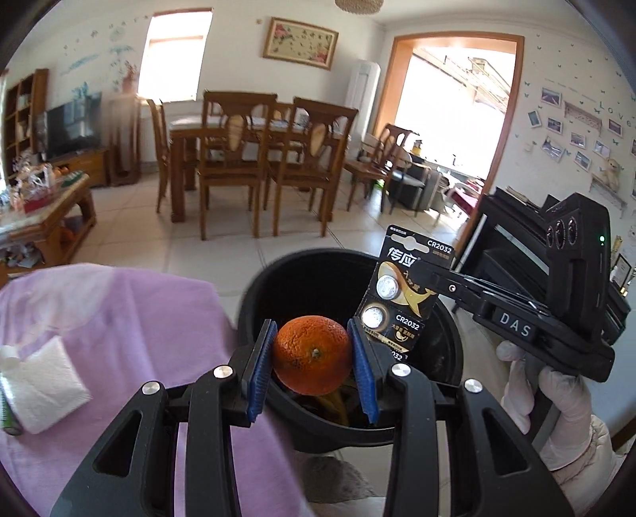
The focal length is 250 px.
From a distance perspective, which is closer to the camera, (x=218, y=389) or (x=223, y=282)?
(x=218, y=389)

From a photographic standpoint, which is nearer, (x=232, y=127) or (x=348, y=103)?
(x=232, y=127)

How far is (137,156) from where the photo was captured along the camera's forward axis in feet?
7.199

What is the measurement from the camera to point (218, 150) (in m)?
1.438

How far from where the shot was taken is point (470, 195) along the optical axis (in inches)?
95.82

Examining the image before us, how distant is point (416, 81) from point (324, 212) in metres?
2.998

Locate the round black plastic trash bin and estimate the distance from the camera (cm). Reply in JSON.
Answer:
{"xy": [448, 351], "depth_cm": 26.4}

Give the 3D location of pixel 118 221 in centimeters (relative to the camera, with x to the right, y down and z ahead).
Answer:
(-163.6, -36.6, 155.6)

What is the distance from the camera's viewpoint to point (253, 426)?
15.0 cm

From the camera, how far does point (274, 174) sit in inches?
64.35

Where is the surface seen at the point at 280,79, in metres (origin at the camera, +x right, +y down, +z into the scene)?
(-0.422, -2.417, 2.509)

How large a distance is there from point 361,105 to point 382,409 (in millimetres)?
3445

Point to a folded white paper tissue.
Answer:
(42,384)

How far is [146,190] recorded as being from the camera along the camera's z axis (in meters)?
2.076

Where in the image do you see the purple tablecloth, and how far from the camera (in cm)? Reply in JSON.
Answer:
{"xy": [139, 318], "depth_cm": 19.7}

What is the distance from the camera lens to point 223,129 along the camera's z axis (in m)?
1.197

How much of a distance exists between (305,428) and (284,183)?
1602 mm

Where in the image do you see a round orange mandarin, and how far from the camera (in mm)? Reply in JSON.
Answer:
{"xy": [313, 354], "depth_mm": 94}

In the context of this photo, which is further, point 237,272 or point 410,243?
point 237,272

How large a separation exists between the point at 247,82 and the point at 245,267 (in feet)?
8.410

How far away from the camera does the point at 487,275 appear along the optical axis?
1218 millimetres
